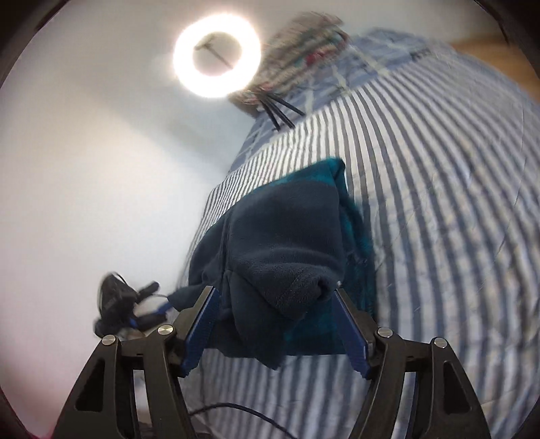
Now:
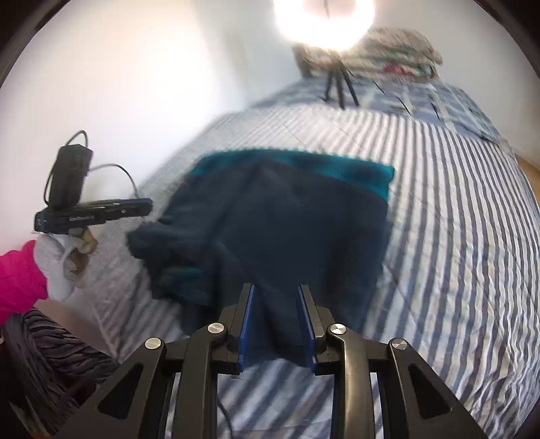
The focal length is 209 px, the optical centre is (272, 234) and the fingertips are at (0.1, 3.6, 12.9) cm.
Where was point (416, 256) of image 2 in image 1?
[400, 217]
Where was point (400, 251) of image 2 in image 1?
[383, 224]
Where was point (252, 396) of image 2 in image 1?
[312, 411]
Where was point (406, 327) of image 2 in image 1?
[420, 290]
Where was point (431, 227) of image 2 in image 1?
[403, 181]
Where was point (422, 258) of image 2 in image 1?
[407, 216]
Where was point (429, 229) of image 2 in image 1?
[401, 184]
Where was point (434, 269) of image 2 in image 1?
[423, 217]
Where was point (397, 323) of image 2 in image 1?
[408, 290]
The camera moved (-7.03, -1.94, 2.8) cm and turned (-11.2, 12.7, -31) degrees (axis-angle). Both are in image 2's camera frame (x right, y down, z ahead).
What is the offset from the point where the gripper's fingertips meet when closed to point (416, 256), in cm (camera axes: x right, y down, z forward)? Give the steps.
In image 1: (400, 217)
Lens distortion: too large to triangulate
Depth ≈ 20.0 cm
Right of the camera ≈ 16.9 cm
Down from the camera ≈ 2.6 cm
Offset = (right, down, depth) - fingertips = (16.9, 2.6, 20.0) - (0.1, 3.6, 12.9) = (16.8, -1.0, 7.1) cm
Between the fingers? no
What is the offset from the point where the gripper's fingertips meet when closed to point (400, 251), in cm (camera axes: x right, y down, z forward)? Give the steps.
In image 1: (383, 224)
Lens distortion: too large to triangulate
Depth ≈ 21.1 cm
Right of the camera ≈ 15.1 cm
Down from the camera ≈ 2.1 cm
Offset = (right, down, depth) - fingertips = (15.1, 2.1, 21.1) - (0.1, 3.6, 12.9) = (15.0, -1.5, 8.2) cm
Between the fingers? no
